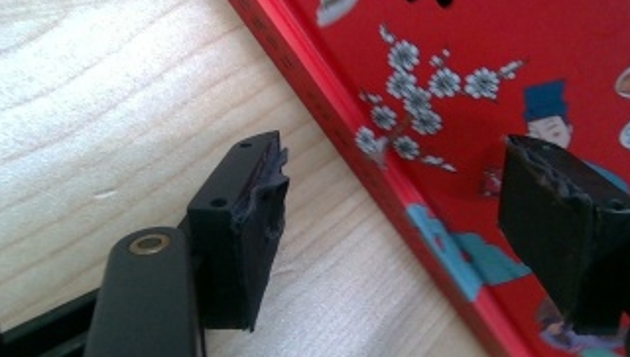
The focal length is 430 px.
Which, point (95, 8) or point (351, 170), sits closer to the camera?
point (95, 8)

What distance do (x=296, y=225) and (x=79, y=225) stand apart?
4.7 cm

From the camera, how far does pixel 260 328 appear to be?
0.103 m

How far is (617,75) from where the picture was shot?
77mm

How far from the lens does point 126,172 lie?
0.303 ft

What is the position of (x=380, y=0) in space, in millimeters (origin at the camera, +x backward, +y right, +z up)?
(-87, 14, 37)

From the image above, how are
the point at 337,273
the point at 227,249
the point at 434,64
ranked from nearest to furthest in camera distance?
the point at 227,249 → the point at 434,64 → the point at 337,273

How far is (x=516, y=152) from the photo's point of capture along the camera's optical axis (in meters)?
0.081

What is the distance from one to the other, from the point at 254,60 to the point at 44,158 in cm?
5.2

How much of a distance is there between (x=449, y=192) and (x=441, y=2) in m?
0.044

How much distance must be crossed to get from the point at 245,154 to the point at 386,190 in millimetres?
41

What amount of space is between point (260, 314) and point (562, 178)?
0.072 m

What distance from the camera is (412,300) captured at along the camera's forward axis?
0.420 ft

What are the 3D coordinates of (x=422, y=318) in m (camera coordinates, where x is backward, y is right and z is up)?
(-0.129, 0.033, -0.042)

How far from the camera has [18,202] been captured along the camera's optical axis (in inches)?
3.25

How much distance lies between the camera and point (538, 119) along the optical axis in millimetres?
87

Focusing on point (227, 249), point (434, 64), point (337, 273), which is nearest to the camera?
point (227, 249)

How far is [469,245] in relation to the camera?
0.110 meters

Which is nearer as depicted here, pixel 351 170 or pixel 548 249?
pixel 548 249

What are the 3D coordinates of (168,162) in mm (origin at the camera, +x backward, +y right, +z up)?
(-97, -32, 4)

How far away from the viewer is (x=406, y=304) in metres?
0.127

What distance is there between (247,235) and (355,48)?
0.049m
